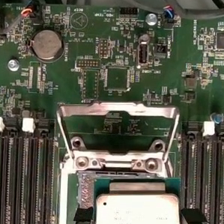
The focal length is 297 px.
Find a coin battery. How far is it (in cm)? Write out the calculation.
Location: (46, 46)
Edges: (34, 31), (60, 56)
Size in pixels = √((60 - 34)² + (56 - 31)²) = 36 px
Actual size ≈ 2.3 cm
Depth = focal length · actual size / size in pixels = 297 · 2.3 / 36 = 19.0 cm
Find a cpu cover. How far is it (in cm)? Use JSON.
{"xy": [118, 108], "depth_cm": 19.7}
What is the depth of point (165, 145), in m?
0.202
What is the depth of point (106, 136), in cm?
20.3
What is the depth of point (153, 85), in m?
0.204
